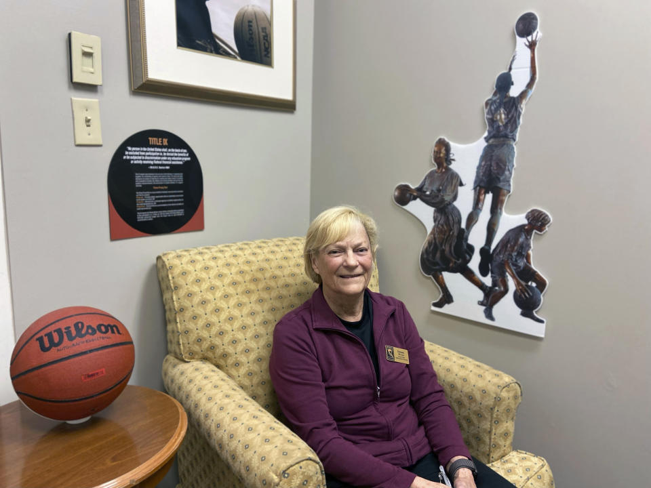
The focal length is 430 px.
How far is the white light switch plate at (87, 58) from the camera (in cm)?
132.8
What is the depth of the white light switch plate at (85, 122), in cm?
136.4
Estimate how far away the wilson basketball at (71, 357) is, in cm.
99.9
